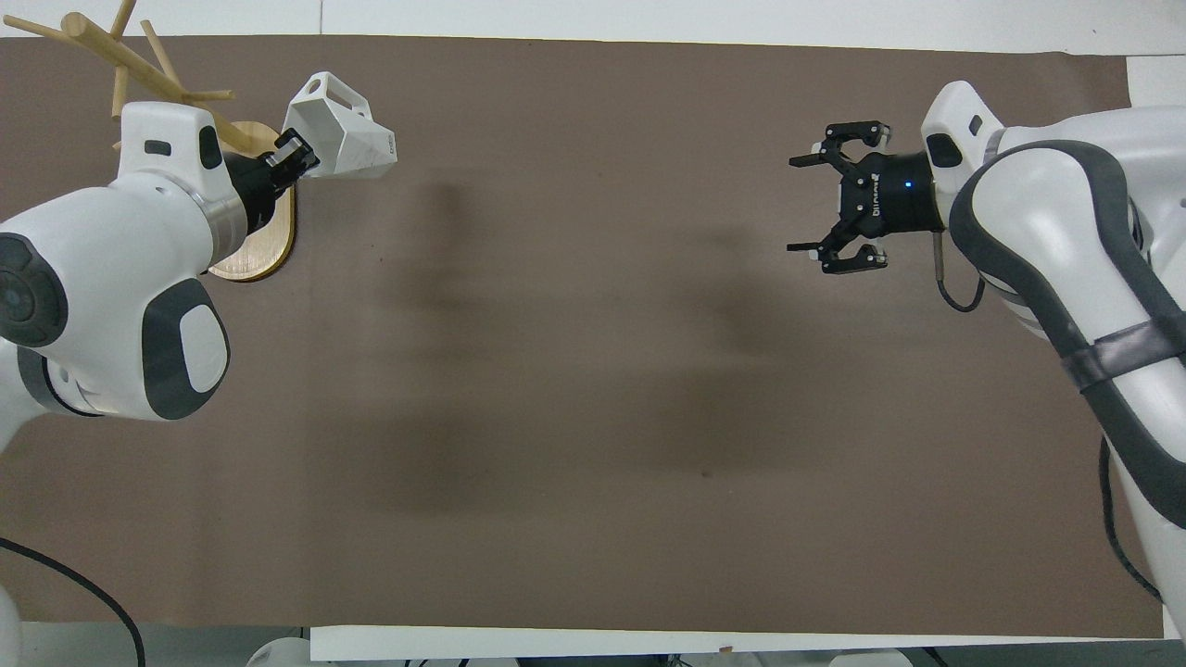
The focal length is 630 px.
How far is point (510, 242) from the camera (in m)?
0.86
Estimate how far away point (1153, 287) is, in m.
0.35
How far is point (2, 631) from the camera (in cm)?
35.1
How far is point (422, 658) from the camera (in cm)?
81.3
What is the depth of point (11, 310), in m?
0.39
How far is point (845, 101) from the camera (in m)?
0.88
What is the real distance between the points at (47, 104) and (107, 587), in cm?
66.6
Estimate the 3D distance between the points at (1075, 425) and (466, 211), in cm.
87.0
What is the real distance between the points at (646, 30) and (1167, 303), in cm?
72.2
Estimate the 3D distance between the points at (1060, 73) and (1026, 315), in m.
0.62
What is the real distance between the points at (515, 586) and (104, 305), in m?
0.58
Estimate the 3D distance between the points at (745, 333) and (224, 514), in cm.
72.2
